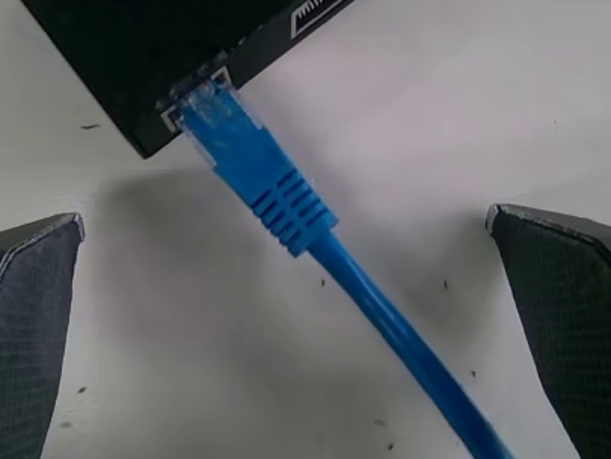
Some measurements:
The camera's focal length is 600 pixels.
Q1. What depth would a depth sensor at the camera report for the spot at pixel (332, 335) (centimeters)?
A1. 10.4

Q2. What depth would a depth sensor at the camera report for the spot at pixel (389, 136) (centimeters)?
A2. 11.2

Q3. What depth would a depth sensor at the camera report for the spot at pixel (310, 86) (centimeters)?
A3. 11.3

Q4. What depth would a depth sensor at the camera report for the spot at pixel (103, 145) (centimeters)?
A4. 11.0

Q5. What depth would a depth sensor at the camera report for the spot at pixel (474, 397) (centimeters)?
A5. 10.2

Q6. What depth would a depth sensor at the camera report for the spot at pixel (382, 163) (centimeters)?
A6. 11.1

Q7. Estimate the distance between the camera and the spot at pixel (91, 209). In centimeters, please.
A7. 10.8

